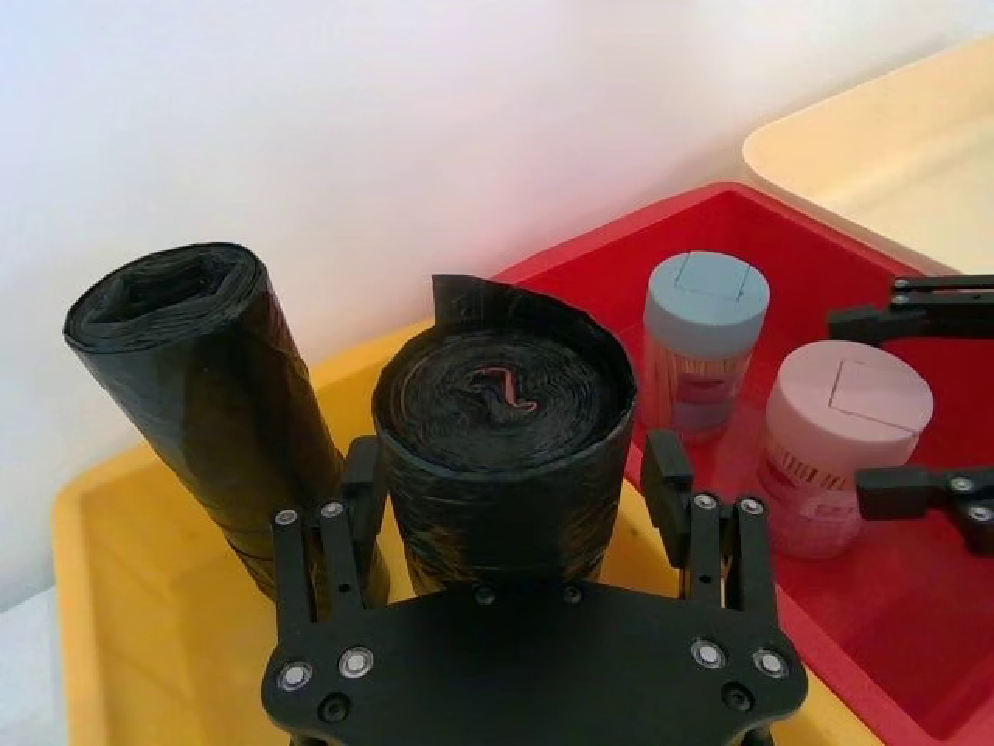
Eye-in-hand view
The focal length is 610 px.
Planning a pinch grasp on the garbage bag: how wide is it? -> 4.4cm
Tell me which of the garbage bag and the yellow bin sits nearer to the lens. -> the garbage bag
